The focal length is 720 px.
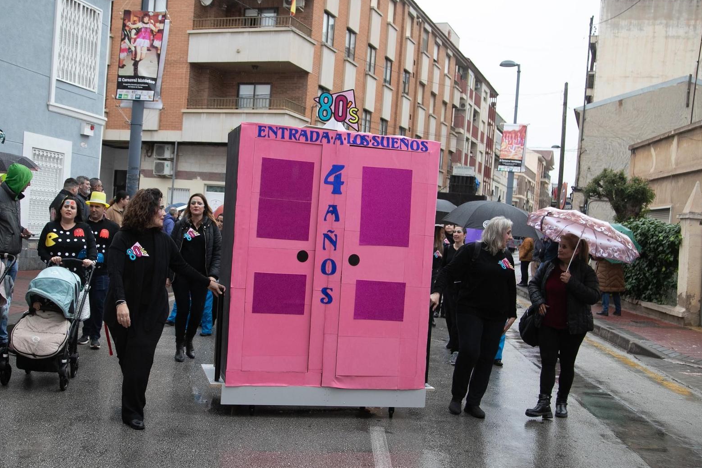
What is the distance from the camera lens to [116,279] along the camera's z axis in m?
5.69

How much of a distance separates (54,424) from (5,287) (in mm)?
2214

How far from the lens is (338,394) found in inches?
255

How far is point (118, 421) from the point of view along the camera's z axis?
5.78 m

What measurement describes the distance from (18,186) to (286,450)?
409 centimetres

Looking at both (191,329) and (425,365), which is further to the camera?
(191,329)

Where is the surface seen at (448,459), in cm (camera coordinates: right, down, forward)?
(74, 173, 559)

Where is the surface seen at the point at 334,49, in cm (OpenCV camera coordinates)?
(-75, -819, 3224)

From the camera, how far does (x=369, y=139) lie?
645 cm

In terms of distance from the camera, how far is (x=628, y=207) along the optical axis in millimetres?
23557

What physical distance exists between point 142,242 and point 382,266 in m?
2.12

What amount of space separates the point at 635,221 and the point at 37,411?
17207mm

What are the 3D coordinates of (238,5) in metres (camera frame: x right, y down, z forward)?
(-4.64, -9.45, 29.78)

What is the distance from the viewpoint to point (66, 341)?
256 inches

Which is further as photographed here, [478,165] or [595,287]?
[478,165]

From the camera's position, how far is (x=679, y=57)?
121 feet

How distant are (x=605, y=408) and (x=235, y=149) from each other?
490cm

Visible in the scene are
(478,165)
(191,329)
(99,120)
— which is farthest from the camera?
(478,165)

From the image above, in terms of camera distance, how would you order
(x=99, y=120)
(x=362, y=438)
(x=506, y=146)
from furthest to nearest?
1. (x=506, y=146)
2. (x=99, y=120)
3. (x=362, y=438)

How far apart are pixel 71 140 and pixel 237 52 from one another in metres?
12.5

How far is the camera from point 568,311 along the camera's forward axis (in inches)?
278

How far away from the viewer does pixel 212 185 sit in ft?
96.3

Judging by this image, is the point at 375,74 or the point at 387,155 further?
the point at 375,74
